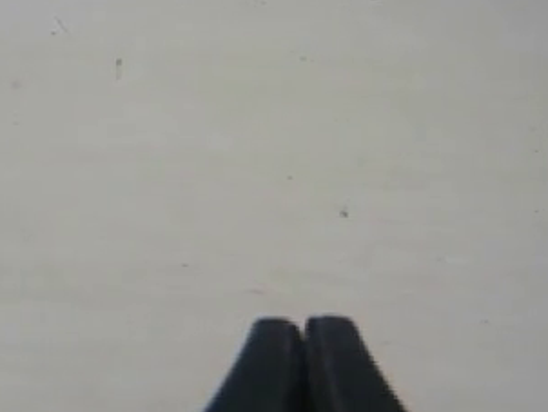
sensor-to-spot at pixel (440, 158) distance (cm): 45
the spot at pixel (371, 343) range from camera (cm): 35
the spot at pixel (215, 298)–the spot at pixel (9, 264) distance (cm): 9
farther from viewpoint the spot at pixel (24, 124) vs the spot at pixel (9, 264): spot at pixel (24, 124)
